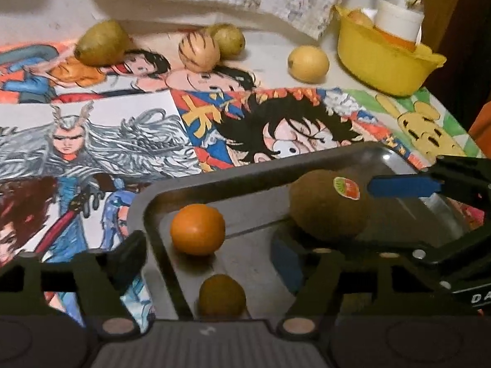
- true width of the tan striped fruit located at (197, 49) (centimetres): 5.1
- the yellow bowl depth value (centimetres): 40.8
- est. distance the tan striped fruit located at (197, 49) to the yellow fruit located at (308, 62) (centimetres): 15.7
